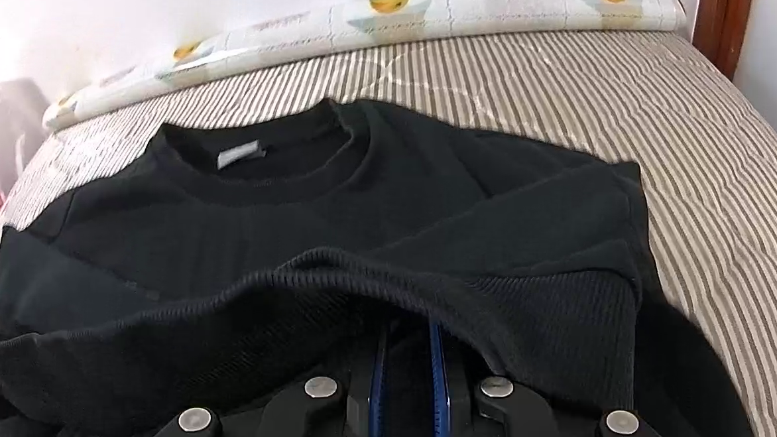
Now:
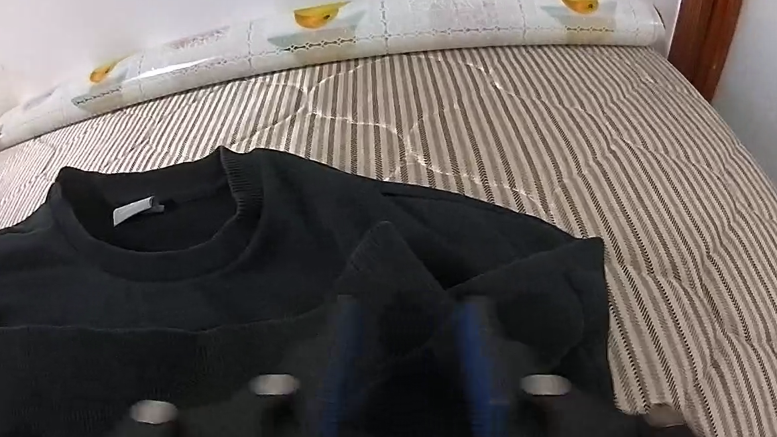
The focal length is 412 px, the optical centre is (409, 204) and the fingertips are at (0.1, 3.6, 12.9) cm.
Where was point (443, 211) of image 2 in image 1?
[514, 146]
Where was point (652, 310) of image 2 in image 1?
[681, 219]
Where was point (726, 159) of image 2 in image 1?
[739, 119]
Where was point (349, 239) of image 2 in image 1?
[447, 164]
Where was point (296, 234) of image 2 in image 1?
[400, 161]
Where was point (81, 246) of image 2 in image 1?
[187, 183]
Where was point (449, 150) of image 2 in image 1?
[512, 107]
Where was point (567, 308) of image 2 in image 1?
[612, 199]
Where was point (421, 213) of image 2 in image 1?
[499, 147]
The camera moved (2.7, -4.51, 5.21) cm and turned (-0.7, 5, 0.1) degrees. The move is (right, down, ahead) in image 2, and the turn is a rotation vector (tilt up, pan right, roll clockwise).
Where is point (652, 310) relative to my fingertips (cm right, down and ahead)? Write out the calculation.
Same point in image 1: (681, 219)
Lens distortion: too large to triangulate
Depth ~ 17.3 cm
Right of the camera ~ 12.0 cm
Down from the camera ~ 5.3 cm
From the fingertips = (right, down, depth) - fingertips = (12.0, 5.3, 17.3) - (0.1, 3.6, 12.9) = (11.9, 1.7, 4.4) cm
Between the fingers? no
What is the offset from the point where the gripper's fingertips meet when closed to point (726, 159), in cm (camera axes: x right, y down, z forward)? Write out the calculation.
Same point in image 1: (739, 119)
Lens distortion: too large to triangulate
Depth ~ 23.9 cm
Right of the camera ~ 23.6 cm
Down from the camera ~ -3.3 cm
From the fingertips = (right, down, depth) - fingertips = (23.6, -3.3, 23.9) - (0.1, 3.6, 12.9) = (23.5, -6.9, 11.0) cm
Between the fingers? no
